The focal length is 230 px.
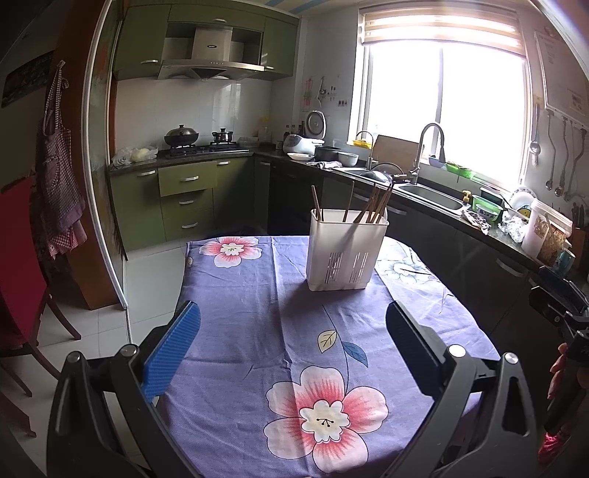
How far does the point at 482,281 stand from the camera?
2.300ft

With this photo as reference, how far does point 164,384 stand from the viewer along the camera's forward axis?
6.7 centimetres

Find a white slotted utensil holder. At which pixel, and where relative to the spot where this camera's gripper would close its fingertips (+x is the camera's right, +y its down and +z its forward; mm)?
(346,250), offset (103, -16, 293)

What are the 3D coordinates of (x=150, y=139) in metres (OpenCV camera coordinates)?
(-1.399, -0.999, 1.746)

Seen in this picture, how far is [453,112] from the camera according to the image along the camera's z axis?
1100 mm

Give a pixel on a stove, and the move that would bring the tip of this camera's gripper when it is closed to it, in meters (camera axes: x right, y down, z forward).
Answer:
[199, 150], offset (-0.861, -0.874, 1.720)

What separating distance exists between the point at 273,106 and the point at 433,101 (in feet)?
5.84

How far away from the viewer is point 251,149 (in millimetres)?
2062

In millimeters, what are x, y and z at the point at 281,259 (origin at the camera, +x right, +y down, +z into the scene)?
(-29, 47, 567)

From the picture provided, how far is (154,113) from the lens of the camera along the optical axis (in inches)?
64.84

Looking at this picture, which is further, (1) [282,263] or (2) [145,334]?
(2) [145,334]

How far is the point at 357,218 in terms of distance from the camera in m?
0.39

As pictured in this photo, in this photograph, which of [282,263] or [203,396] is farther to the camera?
[282,263]

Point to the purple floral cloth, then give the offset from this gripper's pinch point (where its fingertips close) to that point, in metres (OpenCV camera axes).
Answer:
(258, 331), offset (-0.058, 0.120, 0.231)

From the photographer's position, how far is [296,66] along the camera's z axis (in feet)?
6.15

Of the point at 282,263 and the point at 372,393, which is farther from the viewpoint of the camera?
the point at 282,263

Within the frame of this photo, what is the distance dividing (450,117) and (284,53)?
174.7 cm

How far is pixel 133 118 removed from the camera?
153.9 centimetres

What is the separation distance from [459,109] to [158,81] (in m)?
2.60

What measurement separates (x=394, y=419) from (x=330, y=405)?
0.10 m
